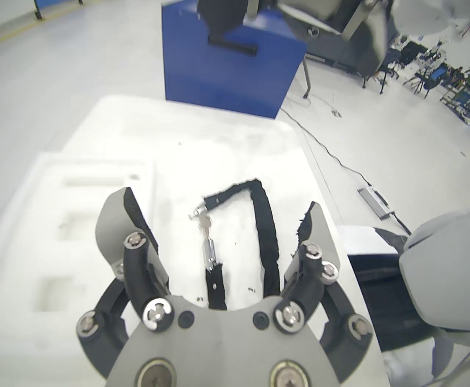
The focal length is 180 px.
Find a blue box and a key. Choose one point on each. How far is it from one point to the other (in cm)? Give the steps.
Blue box: pixel (228, 66), depth ≈ 51.9 cm
Key: pixel (205, 223), depth ≈ 32.4 cm
Difference in the image plane ≈ 44.6 cm
Depth difference = 51.9 − 32.4 = 19.5 cm
Straight-line distance = √(difference in the image plane² + depth difference²) = √(44.6² + 19.5²) = 48.7 cm
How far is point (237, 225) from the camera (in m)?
0.335
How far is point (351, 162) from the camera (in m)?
1.695
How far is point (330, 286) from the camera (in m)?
0.080
